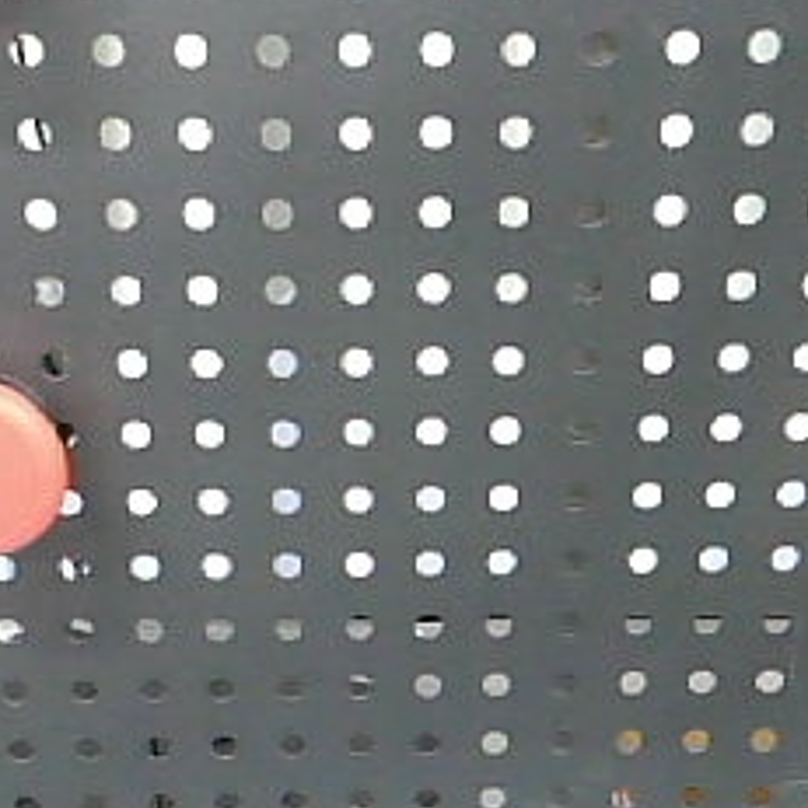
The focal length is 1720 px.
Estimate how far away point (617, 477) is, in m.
0.373
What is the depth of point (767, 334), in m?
0.359
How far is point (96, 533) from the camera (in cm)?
37.8
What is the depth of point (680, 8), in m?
0.331
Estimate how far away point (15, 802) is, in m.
0.407
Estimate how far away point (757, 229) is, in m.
0.349
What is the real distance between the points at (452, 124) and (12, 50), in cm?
8.6
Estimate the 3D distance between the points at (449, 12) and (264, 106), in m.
0.040
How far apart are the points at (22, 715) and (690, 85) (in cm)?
20.0
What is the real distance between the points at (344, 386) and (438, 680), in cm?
7.4
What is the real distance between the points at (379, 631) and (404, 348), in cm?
6.7
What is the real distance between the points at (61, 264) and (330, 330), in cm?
5.6
